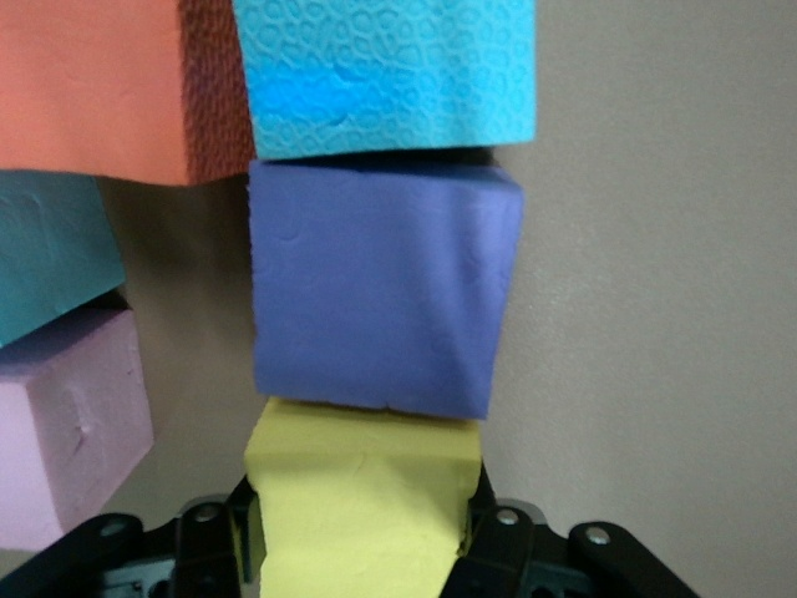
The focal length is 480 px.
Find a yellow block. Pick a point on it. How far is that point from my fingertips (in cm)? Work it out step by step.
Where the fingertips would meet: pixel (372, 486), depth ≈ 16.4 cm
Yellow block: pixel (359, 503), depth ≈ 12.8 cm
Ahead = object depth - fingertip depth = 12.8 - 16.4 = -3.6 cm
Right of the fingertips ≈ -0.1 cm
Down from the fingertips ≈ -0.9 cm
Total distance = sqrt(ahead^2 + right^2 + down^2) = sqrt((-3.6)^2 + (-0.1)^2 + (-0.9)^2) = 3.7 cm
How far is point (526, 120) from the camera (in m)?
0.095
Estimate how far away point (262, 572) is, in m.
0.136
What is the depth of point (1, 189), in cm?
13.0
